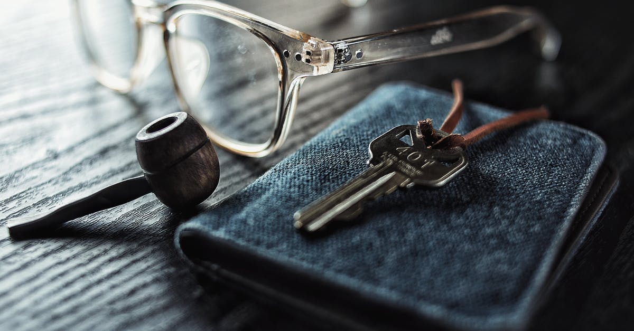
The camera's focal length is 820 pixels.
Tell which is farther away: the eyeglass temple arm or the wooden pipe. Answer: the eyeglass temple arm
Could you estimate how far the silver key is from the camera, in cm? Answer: 20.3 cm
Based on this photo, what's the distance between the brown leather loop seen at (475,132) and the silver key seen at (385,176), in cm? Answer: 3.5 cm
